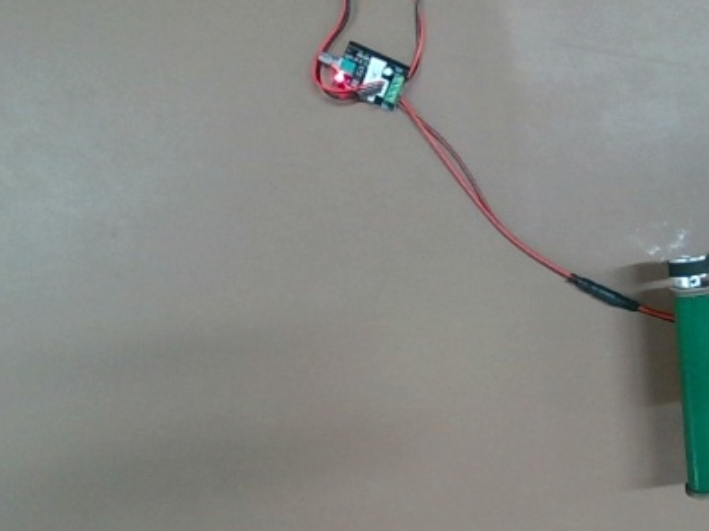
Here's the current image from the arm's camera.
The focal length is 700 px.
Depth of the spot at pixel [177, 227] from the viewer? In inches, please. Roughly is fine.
22 in.
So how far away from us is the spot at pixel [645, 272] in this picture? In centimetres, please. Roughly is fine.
53 cm.
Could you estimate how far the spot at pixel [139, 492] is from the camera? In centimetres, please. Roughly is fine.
59 cm.
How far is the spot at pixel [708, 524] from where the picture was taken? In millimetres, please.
544 mm.
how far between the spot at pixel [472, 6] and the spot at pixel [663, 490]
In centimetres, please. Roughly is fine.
42 cm.
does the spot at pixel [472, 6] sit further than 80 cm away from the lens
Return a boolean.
False
